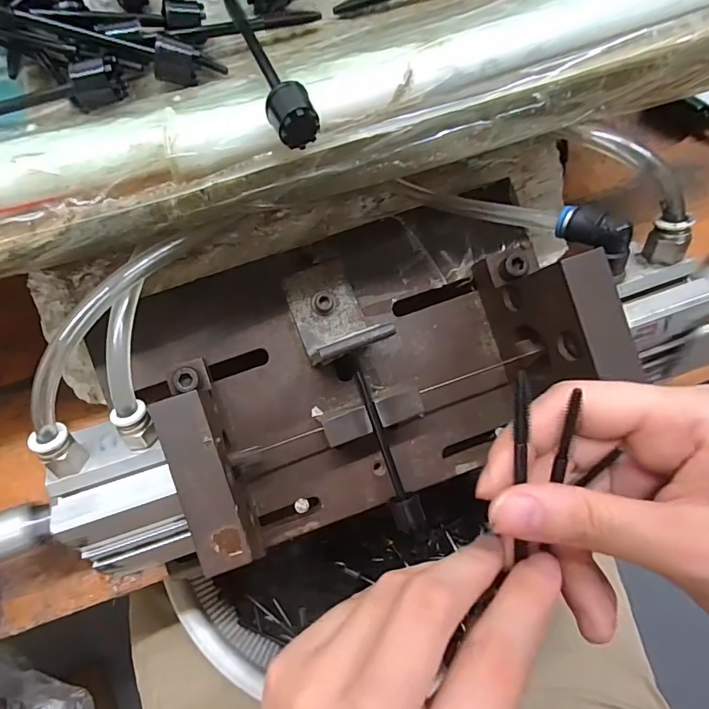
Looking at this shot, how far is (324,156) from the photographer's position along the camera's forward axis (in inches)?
7.14

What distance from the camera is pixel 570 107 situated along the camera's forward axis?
0.21 meters

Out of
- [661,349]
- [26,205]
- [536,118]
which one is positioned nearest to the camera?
[26,205]

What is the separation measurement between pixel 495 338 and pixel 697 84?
0.445ft

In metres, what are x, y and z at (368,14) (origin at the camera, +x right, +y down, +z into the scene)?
(0.004, -0.144, 0.212)

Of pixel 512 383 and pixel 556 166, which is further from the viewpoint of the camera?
pixel 556 166

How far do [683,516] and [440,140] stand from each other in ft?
0.51

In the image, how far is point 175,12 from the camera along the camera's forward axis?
7.30 inches

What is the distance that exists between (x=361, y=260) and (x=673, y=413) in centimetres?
15.5

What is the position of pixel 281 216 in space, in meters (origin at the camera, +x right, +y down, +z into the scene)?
(-0.044, -0.077, 0.268)

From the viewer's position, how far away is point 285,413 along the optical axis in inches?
9.55

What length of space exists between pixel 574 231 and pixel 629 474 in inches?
4.07

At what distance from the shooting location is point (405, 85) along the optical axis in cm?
18.1

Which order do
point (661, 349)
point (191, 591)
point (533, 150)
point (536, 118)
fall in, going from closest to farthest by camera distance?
point (536, 118) < point (661, 349) < point (533, 150) < point (191, 591)

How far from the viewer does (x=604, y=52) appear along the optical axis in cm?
20.2

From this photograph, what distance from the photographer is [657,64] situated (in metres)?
0.21

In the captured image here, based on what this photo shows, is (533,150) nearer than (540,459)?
No

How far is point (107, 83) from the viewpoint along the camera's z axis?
6.43 inches

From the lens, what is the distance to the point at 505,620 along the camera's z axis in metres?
0.13

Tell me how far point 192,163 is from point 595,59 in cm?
16.1

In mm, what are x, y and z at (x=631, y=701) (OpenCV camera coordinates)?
(210, 269, 364)

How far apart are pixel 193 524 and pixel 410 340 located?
0.15 m

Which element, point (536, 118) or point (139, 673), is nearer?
point (536, 118)
